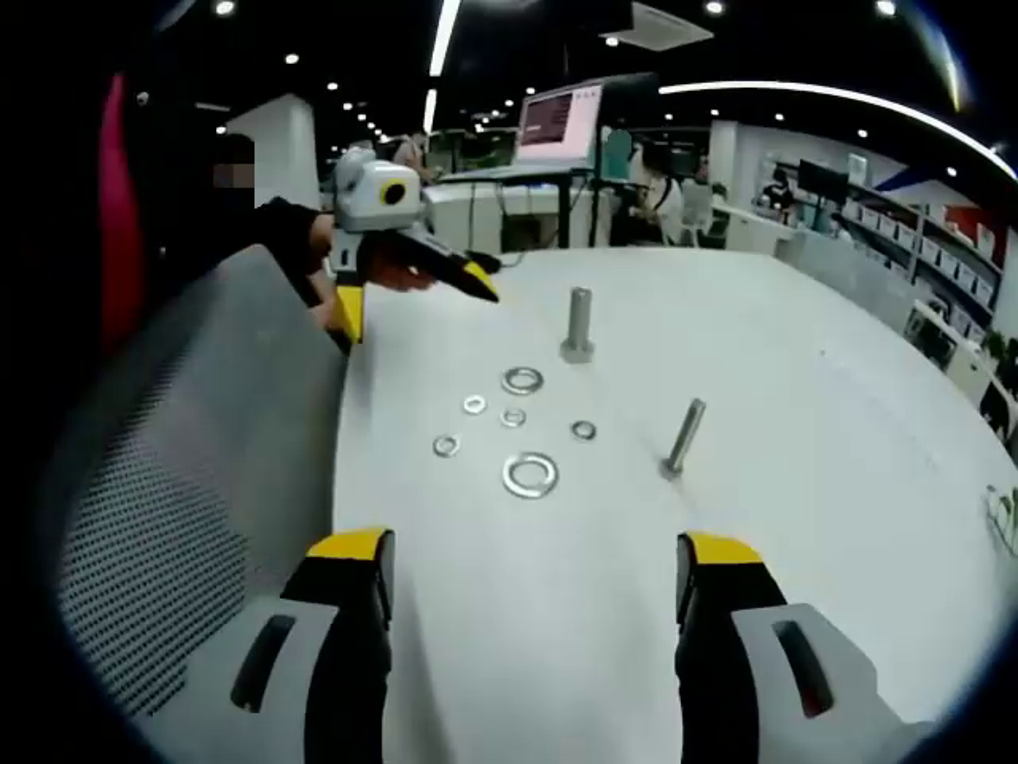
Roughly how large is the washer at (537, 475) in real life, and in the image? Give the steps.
Real size ≈ 3.5 cm
Opposite edges: (503, 475), (557, 475)
Apparent size = 557 − 503 = 54 px
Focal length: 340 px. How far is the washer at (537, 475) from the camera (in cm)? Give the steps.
Depth = focal length × real size / apparent size = 340 × 3.5 / 54 = 22.0 cm
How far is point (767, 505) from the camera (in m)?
0.176
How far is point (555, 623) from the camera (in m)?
0.136
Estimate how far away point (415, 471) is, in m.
0.214
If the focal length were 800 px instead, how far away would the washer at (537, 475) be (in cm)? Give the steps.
Depth = focal length × real size / apparent size = 800 × 3.5 / 54 = 51.9 cm
